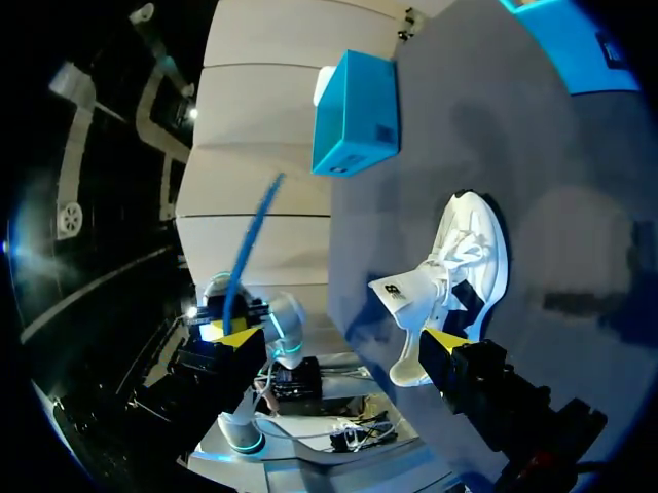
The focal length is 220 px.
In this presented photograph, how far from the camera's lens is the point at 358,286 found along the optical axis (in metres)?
0.718

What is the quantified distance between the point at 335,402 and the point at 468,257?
313.6cm

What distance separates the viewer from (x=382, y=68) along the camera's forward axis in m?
0.412

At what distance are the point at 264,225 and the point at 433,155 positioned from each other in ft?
5.014

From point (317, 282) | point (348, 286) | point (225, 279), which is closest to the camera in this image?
point (225, 279)

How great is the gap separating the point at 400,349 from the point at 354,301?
0.306 metres

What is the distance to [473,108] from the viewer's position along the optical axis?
0.242 metres

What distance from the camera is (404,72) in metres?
0.388

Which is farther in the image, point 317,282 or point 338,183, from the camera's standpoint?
point 317,282

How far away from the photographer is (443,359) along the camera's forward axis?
0.078 metres

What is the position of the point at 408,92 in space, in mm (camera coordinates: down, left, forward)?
(-378, -155, 392)

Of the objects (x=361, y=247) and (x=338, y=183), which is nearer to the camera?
(x=361, y=247)

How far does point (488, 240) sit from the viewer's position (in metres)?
0.213

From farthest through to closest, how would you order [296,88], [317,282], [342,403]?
[342,403]
[317,282]
[296,88]

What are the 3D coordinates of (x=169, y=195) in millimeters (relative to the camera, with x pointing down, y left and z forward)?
(-1563, 4761, 4349)

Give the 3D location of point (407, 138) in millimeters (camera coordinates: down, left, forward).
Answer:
(-258, -145, 424)

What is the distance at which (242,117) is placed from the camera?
1.509 m

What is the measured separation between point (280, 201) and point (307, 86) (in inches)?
44.24

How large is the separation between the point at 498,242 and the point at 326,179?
176.6cm

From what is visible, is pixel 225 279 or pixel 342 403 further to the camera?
pixel 342 403

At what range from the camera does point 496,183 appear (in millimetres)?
235

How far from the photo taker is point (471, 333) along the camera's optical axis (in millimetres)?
243

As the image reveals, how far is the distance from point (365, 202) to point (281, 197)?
3.942ft
